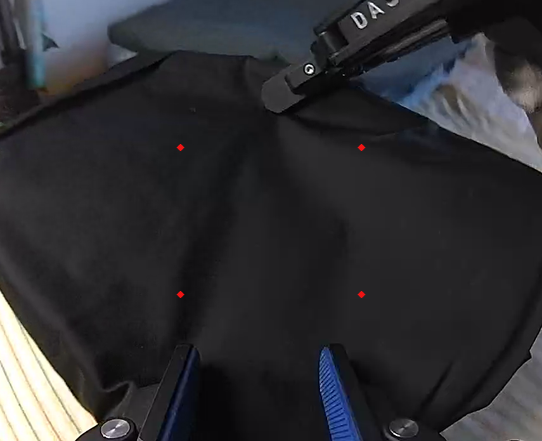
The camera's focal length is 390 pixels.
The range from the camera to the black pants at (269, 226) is 15.7 cm.
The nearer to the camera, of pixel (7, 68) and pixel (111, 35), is pixel (7, 68).
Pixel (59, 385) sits 13.8 cm from the camera.
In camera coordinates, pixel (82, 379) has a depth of 11.7 cm.
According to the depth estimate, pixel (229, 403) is 11.5 cm from the camera.
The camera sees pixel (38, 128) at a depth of 19.4 cm.
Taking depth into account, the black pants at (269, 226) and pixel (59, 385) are 11.3 cm apart.
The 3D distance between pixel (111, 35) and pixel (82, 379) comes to 34.4 cm.
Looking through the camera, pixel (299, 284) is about 14.3 cm away.
